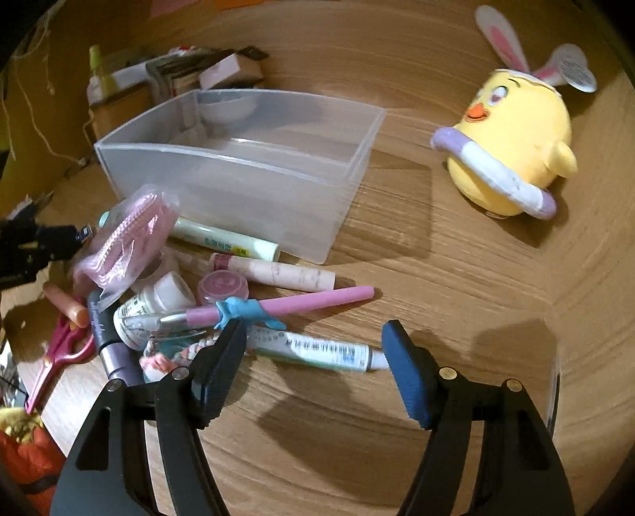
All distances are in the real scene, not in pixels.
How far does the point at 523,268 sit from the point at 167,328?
30.4 cm

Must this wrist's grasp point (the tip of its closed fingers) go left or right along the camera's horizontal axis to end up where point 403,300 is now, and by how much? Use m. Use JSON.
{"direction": "right", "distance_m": 0.060}

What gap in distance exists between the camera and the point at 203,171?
0.140 metres

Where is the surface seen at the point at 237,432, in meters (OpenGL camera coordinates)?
(-0.040, -0.089, -0.102)

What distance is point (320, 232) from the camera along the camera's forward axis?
14.8 cm

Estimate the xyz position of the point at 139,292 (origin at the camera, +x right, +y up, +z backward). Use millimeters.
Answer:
(-104, -17, -119)

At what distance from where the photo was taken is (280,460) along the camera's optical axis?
3.72 inches

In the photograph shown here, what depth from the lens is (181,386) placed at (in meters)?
0.065

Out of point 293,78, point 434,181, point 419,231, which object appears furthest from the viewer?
point 293,78

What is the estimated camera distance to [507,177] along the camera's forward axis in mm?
148

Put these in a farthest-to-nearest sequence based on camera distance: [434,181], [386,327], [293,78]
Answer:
1. [293,78]
2. [434,181]
3. [386,327]

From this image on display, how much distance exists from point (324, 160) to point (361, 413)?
0.250m

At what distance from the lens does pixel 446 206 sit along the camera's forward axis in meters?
0.231

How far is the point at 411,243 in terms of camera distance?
192mm

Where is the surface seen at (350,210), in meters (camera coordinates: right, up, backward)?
(0.033, 0.046, -0.213)

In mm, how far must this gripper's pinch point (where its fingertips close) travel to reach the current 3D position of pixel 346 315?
29

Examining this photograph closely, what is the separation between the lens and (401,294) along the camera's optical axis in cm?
16.2

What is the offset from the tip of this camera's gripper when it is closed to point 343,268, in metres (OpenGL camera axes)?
(0.020, 0.033, -0.044)

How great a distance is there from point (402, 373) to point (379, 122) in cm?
18.4

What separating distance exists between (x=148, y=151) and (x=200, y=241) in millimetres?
84

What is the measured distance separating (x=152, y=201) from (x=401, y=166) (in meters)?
0.268

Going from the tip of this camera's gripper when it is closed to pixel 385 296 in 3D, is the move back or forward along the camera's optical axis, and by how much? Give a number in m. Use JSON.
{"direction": "forward", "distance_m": 0.031}

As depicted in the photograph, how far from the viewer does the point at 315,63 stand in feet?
0.899

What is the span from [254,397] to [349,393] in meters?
0.052

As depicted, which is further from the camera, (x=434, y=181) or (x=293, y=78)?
(x=293, y=78)

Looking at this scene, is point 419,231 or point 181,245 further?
point 419,231

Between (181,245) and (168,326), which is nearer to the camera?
(168,326)
